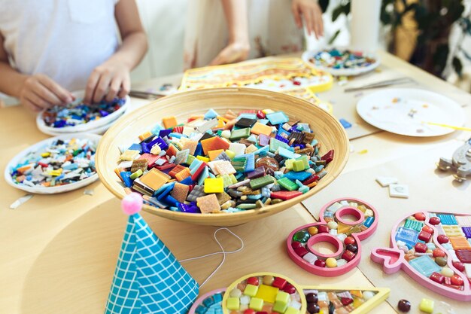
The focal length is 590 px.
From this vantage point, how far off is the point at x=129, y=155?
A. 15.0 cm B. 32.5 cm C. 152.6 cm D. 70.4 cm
D. 70.4 cm
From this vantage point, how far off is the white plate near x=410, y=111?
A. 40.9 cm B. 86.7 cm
B. 86.7 cm
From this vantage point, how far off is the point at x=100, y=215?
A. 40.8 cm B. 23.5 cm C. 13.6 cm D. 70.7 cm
D. 70.7 cm
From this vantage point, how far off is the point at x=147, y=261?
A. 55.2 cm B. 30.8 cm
A. 55.2 cm
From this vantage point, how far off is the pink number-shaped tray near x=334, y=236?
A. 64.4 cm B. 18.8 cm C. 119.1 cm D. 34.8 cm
A. 64.4 cm
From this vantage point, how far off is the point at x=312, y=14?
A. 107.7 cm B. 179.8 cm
A. 107.7 cm
